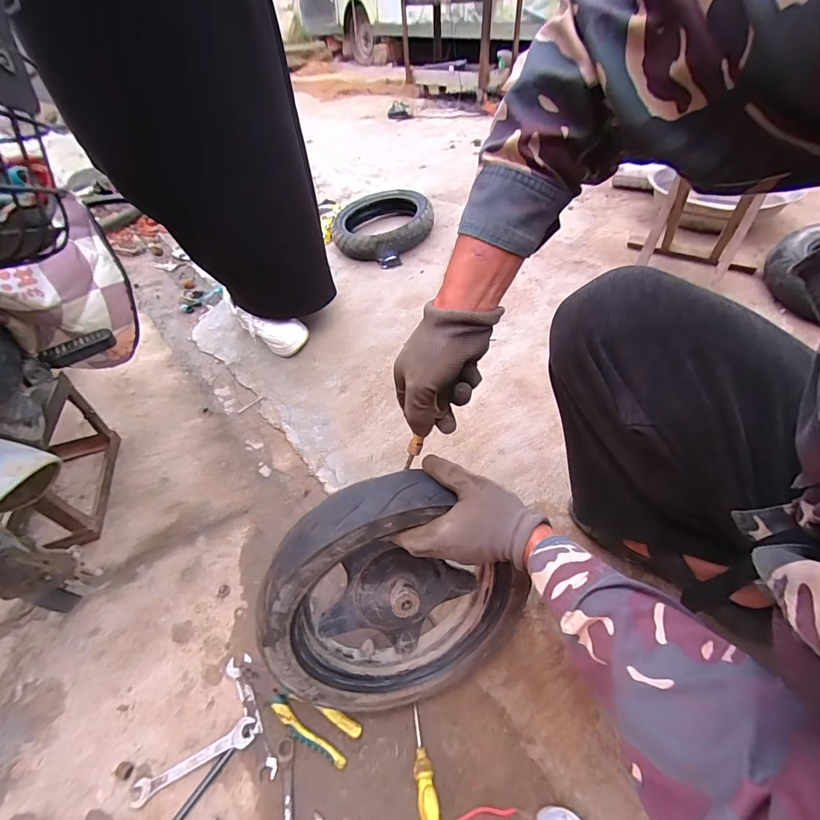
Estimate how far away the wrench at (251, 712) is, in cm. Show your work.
Opposite edges: (236, 659), (268, 779)
Real span across the line of sight ≈ 17.5 cm
Span in pixels = √((268 - 236)² + (779 - 659)²) = 124 px
Focal length ≈ 400 px
Distance = focal length × real span / span in pixels = 400 × 17.5 / 124 = 56.5 cm
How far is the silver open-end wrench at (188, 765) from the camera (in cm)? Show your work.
Opposite edges: (129, 802), (259, 724)
Real span across the line of sight ≈ 19.8 cm
Span in pixels = √((259 - 129)² + (802 - 724)²) = 152 px
Distance = focal length × real span / span in pixels = 400 × 19.8 / 152 = 52.1 cm
